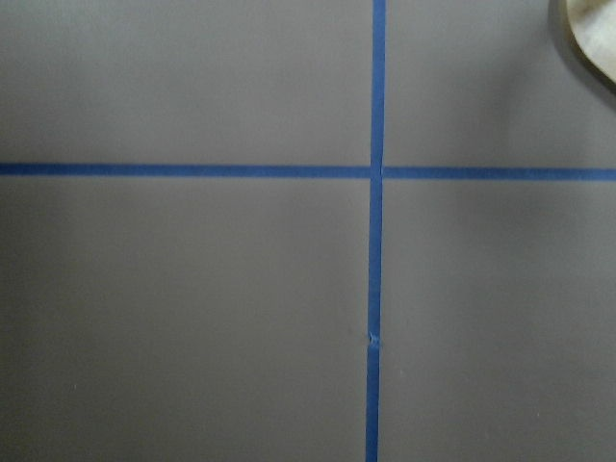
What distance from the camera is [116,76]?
1.117 feet

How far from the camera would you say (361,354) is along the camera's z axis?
0.353 metres

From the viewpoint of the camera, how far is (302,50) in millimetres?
342

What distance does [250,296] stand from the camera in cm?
35.0

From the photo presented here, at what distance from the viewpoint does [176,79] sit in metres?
0.341

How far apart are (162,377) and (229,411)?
2.33 inches

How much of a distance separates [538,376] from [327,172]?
23.3 centimetres

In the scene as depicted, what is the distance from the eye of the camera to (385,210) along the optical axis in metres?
0.348

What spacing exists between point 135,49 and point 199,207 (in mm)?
129

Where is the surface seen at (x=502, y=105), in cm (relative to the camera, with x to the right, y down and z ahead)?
(15.0, -9.9, 34.5)

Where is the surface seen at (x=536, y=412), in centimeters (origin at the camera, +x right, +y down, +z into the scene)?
(18.2, 14.3, 35.7)

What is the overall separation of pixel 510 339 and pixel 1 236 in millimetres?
406

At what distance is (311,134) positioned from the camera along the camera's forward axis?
0.344 m

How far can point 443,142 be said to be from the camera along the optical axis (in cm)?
34.6

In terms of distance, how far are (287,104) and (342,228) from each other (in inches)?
4.10

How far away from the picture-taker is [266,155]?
1.131 ft

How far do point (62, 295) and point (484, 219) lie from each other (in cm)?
33.4

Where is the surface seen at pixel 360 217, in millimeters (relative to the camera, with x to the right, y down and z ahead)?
(40, -13, 348)
